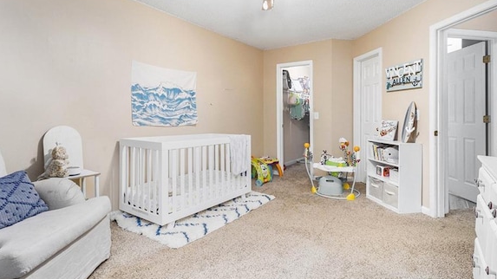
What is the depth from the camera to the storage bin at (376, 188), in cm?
295.6
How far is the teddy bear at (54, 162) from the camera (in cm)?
188.1
